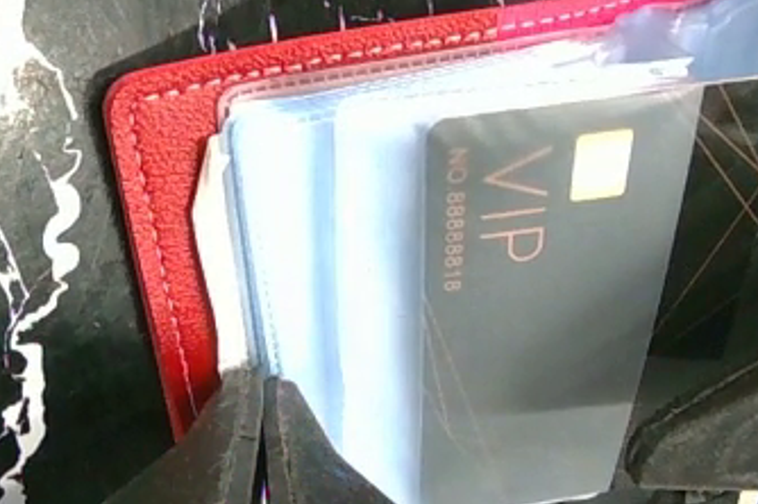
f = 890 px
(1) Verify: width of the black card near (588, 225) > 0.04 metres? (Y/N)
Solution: Y
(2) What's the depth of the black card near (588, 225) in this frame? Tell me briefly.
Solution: Along the camera's viewing axis, the black card near (588, 225) is 14 centimetres out.
